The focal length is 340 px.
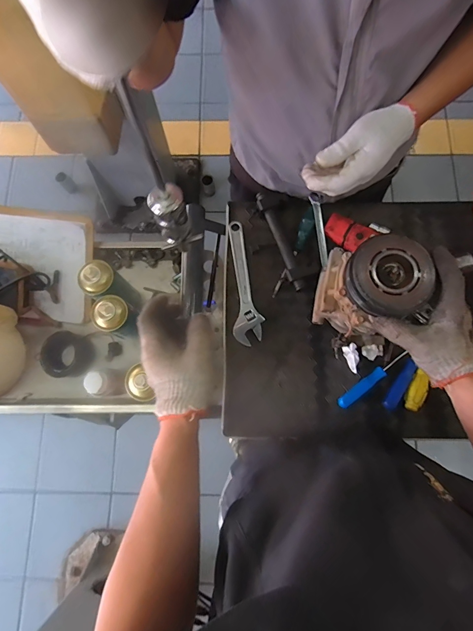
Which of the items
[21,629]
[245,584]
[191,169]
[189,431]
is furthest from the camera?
[191,169]

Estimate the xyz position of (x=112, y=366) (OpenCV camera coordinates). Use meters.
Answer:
(-0.255, 0.105, 0.707)

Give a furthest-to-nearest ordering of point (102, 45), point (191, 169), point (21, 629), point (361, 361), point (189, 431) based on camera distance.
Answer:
1. point (191, 169)
2. point (21, 629)
3. point (361, 361)
4. point (189, 431)
5. point (102, 45)

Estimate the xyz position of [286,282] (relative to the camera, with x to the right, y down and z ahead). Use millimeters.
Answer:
(94, -63, 650)

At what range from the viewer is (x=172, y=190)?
1.516 feet

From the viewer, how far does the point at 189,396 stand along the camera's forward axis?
16.25 inches

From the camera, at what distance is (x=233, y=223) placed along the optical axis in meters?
0.686

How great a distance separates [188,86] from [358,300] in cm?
168.1

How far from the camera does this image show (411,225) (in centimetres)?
68.8

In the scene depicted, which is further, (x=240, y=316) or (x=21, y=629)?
(x=21, y=629)

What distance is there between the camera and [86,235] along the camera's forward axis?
2.291 feet

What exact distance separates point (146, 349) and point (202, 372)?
79 mm

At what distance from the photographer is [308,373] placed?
24.49 inches

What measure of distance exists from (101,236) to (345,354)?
1.283 meters

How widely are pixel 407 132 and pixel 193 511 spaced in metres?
0.556

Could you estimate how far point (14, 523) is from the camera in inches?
51.92

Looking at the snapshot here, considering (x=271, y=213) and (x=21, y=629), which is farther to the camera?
(x=21, y=629)

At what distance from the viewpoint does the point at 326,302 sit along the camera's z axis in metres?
0.542

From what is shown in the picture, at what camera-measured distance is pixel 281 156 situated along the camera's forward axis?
59.6 centimetres

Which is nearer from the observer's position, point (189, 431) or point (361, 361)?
point (189, 431)

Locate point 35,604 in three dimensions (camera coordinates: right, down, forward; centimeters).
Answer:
(-72.9, 104.9, 125.1)

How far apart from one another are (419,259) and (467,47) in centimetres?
28.0

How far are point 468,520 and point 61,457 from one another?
1508 millimetres
